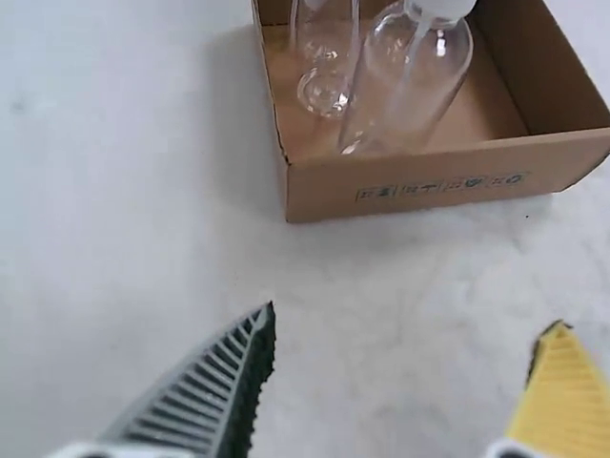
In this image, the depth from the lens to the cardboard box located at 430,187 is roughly 196 millimetres.
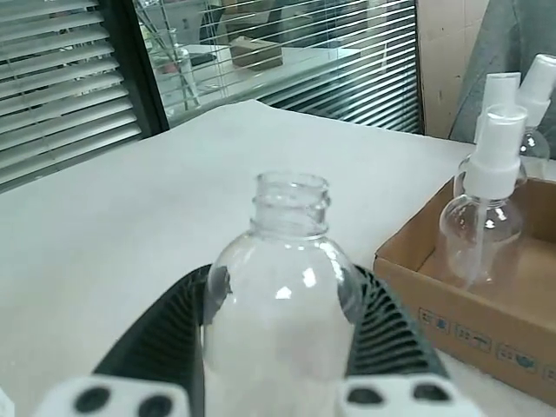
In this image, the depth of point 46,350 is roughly 312 millimetres.
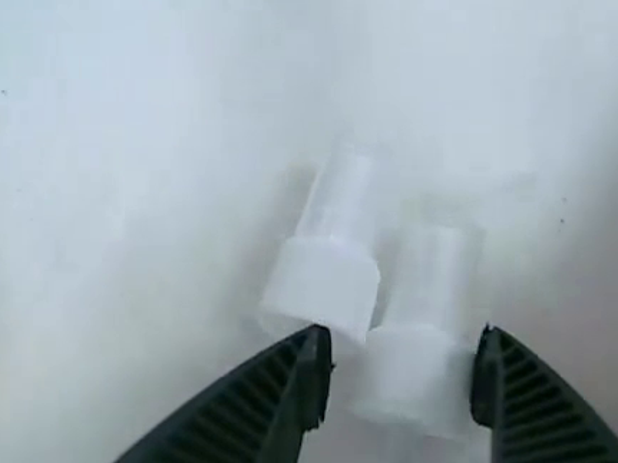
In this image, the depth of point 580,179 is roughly 164 millimetres.
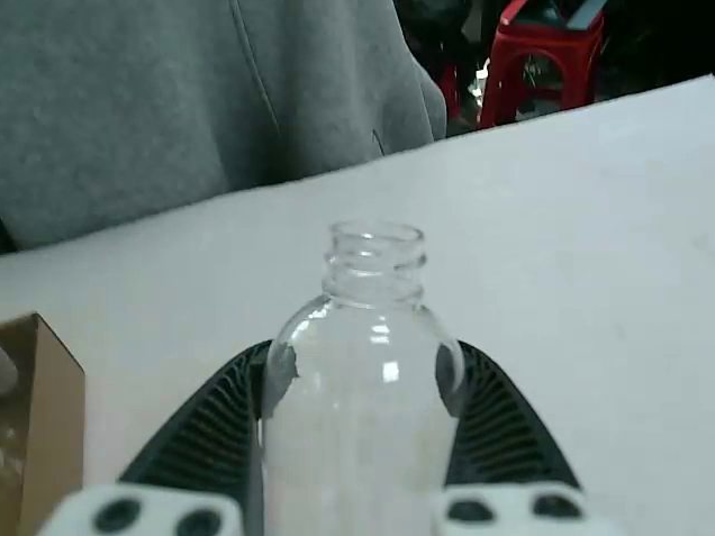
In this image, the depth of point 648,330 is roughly 280 millimetres.
